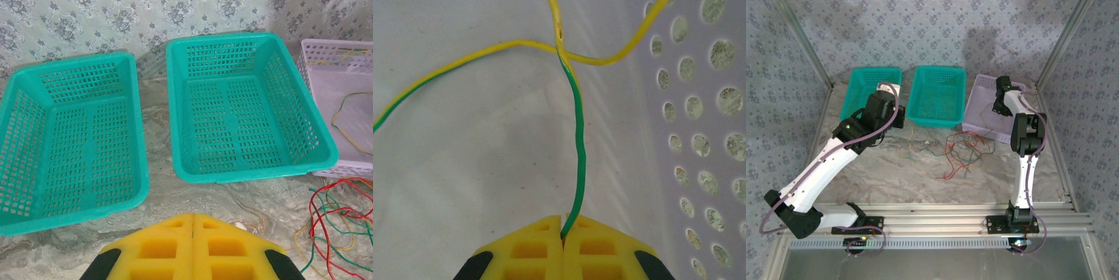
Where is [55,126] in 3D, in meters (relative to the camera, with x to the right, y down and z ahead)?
(-0.310, -0.031, 0.526)

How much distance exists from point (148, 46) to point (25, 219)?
1.403 ft

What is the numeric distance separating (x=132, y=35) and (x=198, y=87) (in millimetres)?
193

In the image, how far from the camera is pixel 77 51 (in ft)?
1.645

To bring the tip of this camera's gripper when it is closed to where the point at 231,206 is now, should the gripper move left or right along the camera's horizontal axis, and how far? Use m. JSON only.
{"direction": "right", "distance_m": 0.077}

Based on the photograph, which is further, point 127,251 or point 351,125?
point 351,125

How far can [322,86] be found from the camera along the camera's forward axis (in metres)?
0.570

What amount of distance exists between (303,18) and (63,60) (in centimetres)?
57.1

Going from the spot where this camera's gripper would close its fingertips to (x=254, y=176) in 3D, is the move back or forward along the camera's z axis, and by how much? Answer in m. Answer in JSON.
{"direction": "forward", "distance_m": 0.248}

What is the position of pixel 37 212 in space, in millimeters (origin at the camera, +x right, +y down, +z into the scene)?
(-282, 134, 420)

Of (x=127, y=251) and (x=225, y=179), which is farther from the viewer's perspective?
(x=225, y=179)

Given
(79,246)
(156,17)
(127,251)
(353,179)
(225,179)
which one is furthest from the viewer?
(156,17)

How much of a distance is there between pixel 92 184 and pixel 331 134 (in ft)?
1.684

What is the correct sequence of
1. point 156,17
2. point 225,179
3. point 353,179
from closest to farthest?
point 225,179 → point 353,179 → point 156,17

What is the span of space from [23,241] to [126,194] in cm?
19.0

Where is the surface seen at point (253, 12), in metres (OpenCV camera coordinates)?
(0.145, -0.289, 0.511)

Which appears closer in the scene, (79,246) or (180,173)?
(180,173)

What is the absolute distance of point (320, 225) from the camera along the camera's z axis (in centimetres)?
39.9

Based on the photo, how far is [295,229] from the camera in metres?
0.396

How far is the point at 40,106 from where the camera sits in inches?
20.62

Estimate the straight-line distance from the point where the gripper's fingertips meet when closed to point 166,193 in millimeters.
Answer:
354

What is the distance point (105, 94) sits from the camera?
1.831 feet

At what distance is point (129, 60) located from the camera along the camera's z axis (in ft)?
1.611

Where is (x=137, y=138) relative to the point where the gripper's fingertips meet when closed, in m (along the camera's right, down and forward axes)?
(-0.087, -0.039, 0.288)

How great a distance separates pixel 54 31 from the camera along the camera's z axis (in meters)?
0.455

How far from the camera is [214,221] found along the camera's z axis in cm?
8.2

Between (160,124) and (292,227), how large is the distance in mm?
336
